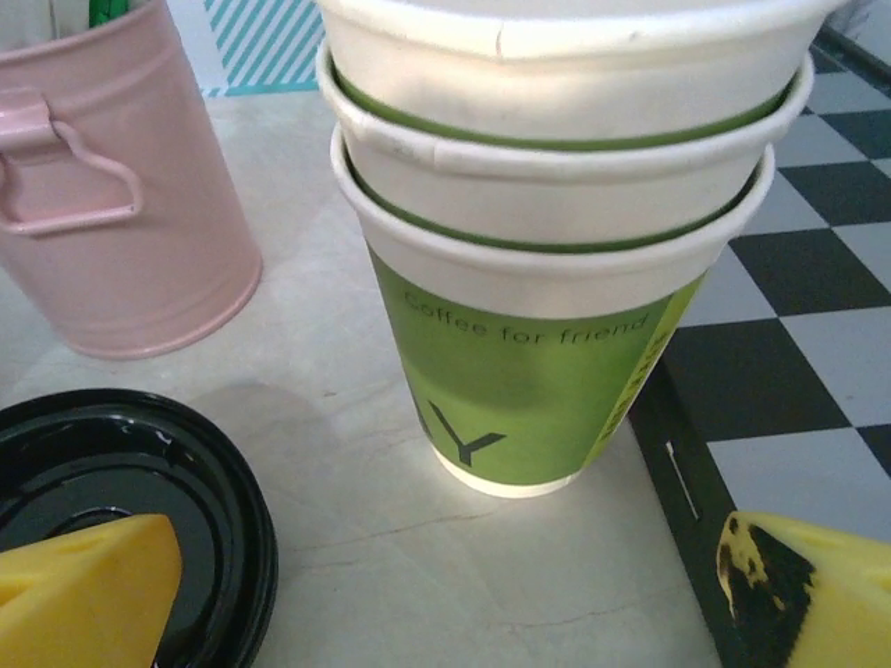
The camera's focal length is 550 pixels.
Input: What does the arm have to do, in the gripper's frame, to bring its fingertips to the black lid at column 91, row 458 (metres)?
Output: Shift 0.099 metres left, 0.025 metres down and 0.052 metres forward.
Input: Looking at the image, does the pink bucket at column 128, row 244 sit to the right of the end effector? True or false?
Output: False
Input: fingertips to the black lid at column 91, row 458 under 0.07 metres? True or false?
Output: False
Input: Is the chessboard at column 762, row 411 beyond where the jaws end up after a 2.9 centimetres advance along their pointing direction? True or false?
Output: True
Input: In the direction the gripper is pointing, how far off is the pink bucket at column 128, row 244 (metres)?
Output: Something like 0.111 metres.
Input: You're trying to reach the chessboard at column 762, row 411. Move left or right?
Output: My answer: right.
